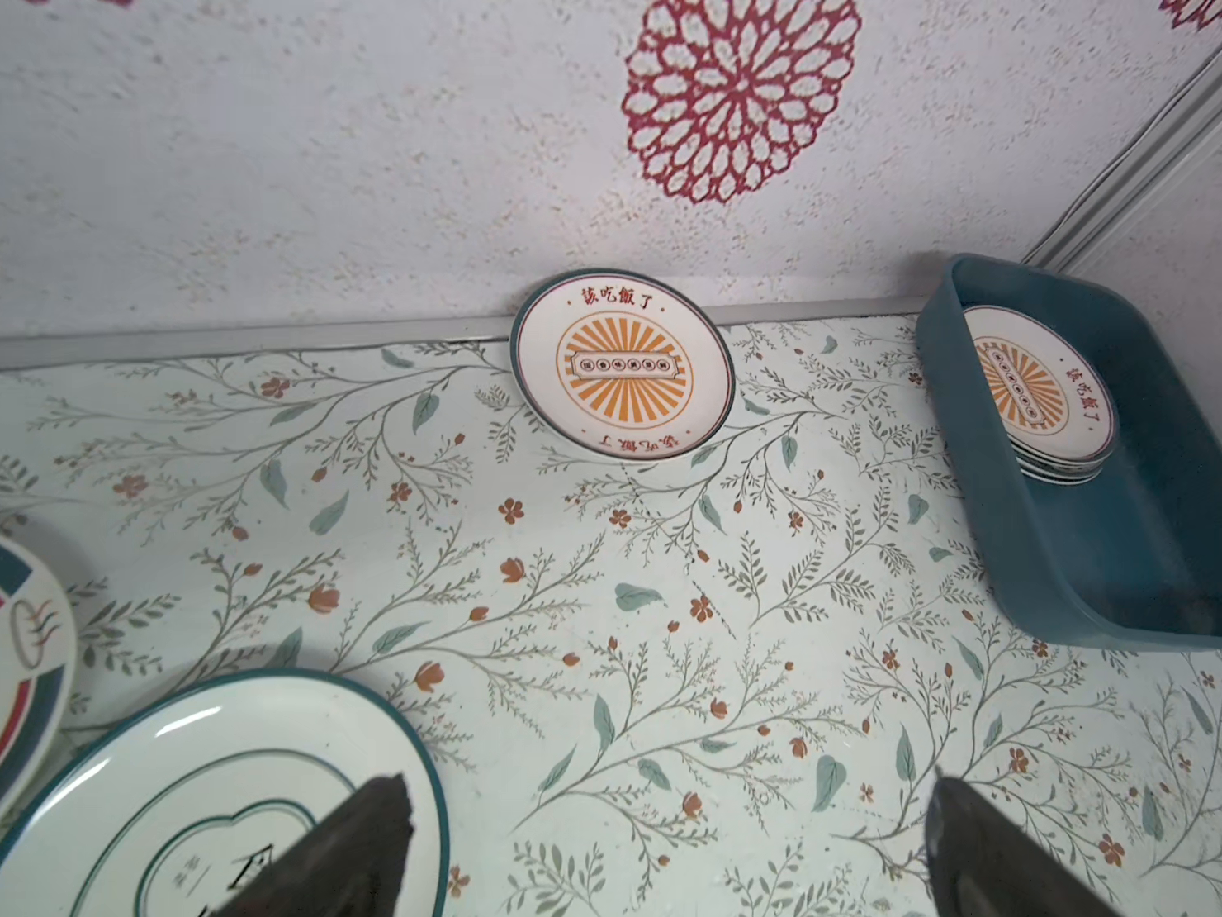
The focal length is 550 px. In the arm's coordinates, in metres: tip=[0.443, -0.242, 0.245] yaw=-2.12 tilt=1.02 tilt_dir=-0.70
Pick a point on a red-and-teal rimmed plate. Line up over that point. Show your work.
Red-and-teal rimmed plate: at (621, 353)
Going straight down, the gripper lands at: (549, 832)
Gap right in the image ≈ 0.026 m
Gap up in the image ≈ 0.320 m
Image right, in the arm's axes = (cos(yaw), sin(yaw)) = (cos(-2.12), sin(-2.12)) = (-0.522, -0.853)
Image up, in the arm's axes = (-sin(yaw), cos(yaw)) = (0.853, -0.522)
Move = gap right × image right + gap up × image up = 0.026 × (-0.522, -0.853) + 0.320 × (0.853, -0.522) = (0.259, -0.189) m
New position = tip + move = (0.443, -0.242) + (0.259, -0.189) = (0.702, -0.431) m
Length of the move = √(0.259² + (-0.189)²) = 0.321 m
Lined up to begin with (within 0.02 m)? 0.321 ≥ 0.02, so no
